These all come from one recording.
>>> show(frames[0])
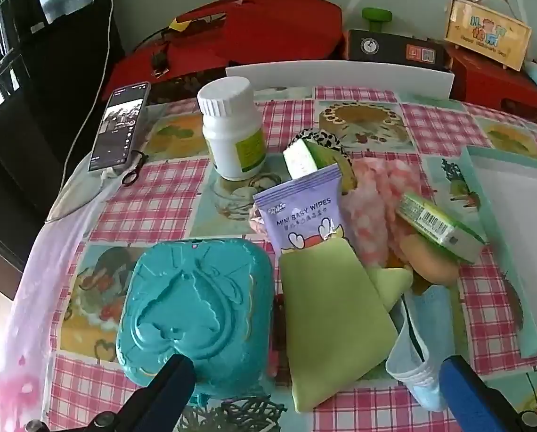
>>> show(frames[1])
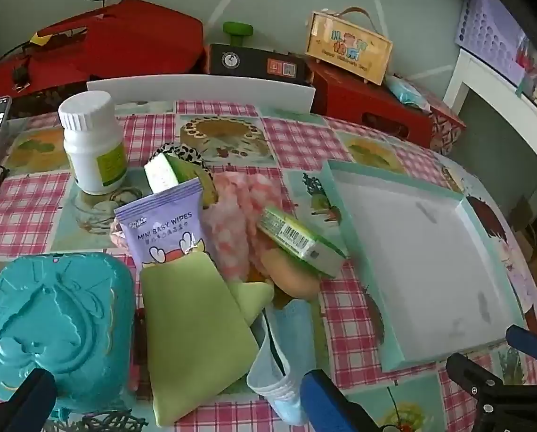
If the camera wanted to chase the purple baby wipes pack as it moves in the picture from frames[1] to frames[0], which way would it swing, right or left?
Right
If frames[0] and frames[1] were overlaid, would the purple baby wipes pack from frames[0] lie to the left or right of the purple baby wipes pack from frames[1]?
Right
